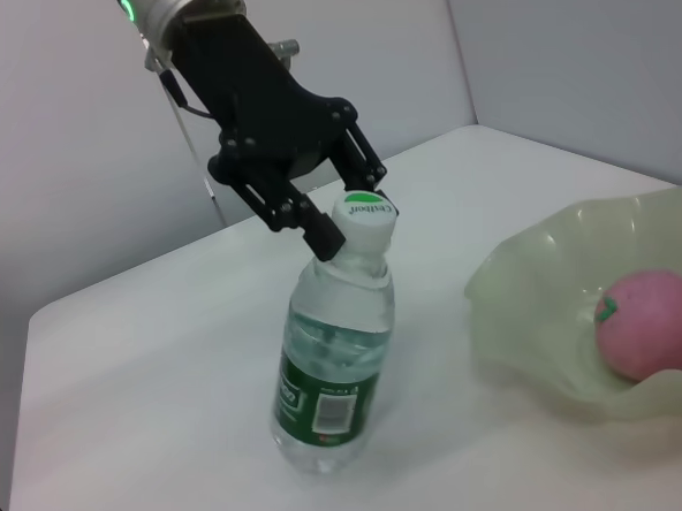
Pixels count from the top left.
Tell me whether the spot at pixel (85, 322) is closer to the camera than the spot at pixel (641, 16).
No
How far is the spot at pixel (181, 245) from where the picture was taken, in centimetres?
87.6
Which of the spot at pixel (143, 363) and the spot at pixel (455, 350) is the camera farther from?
spot at pixel (143, 363)
